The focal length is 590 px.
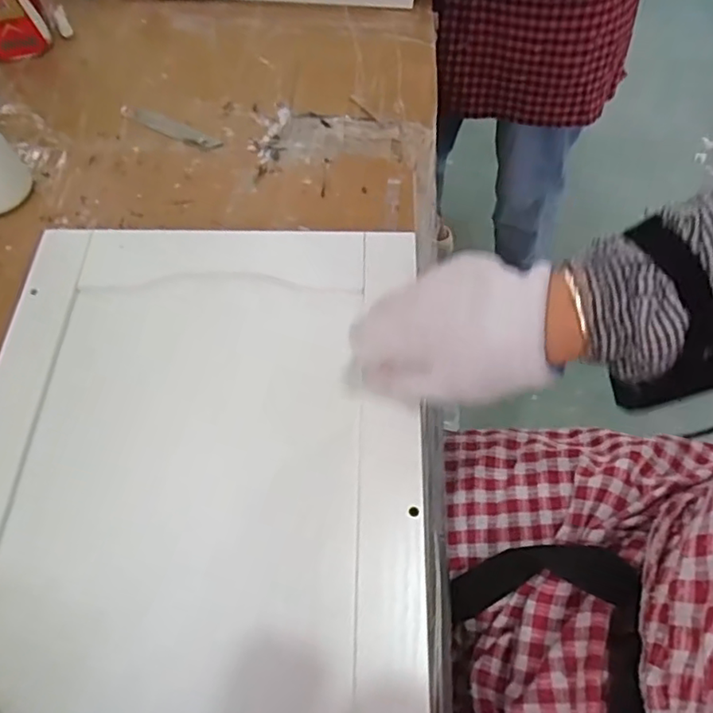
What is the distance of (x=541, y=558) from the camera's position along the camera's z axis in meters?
0.409

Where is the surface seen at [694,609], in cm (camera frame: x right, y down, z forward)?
(15.4, 11.5, 26.9)

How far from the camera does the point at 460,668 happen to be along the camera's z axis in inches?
19.02

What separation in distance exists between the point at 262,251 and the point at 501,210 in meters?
0.808

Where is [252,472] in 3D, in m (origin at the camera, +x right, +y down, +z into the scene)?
(-0.071, 0.080, 0.406)

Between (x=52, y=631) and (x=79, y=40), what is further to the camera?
(x=79, y=40)

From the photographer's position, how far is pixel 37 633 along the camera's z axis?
0.340m

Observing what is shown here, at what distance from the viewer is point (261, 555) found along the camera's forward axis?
0.378 m

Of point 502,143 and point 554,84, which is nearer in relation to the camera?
point 554,84

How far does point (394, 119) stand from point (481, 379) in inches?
12.80

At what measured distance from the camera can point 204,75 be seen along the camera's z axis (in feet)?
1.928

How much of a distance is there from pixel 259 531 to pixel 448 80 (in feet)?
2.526

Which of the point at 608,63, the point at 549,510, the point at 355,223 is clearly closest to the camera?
the point at 549,510

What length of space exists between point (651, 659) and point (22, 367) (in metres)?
0.426

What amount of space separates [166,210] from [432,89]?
0.295 meters

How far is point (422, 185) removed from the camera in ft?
1.775

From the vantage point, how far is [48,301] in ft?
1.453

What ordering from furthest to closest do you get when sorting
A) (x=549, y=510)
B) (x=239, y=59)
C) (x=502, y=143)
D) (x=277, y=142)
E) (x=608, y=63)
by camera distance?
(x=502, y=143) > (x=608, y=63) > (x=239, y=59) > (x=277, y=142) > (x=549, y=510)

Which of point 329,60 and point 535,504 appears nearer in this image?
point 535,504

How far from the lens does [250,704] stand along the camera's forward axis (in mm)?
331

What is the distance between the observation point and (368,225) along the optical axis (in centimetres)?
49.3

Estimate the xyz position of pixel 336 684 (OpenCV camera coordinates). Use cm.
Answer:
(-1.2, 18.6, 33.5)

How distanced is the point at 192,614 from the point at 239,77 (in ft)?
1.616
